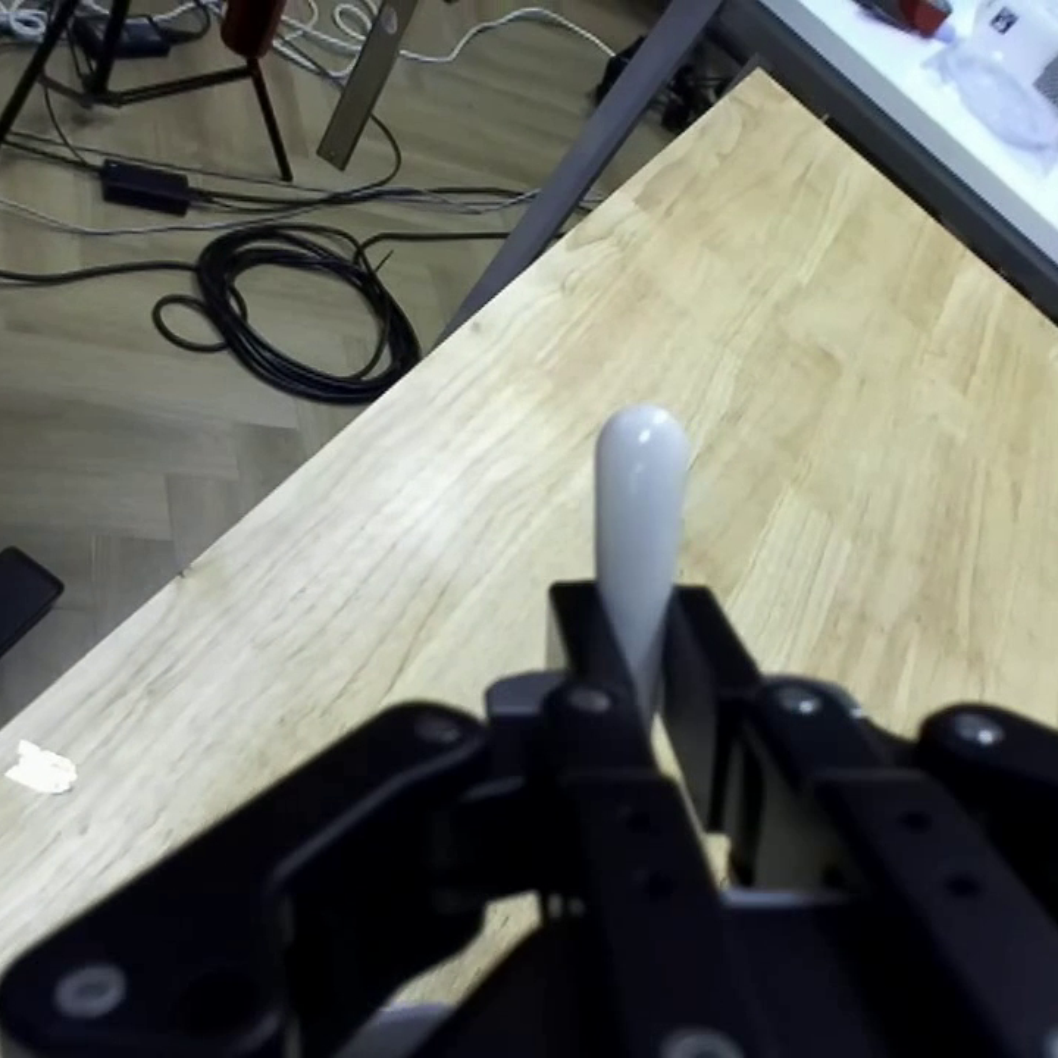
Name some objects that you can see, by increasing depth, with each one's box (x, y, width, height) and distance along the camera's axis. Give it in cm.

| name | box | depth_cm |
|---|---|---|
| black power adapter | [98, 159, 94, 57] | 145.2 |
| coiled black cable | [153, 225, 267, 179] | 159.7 |

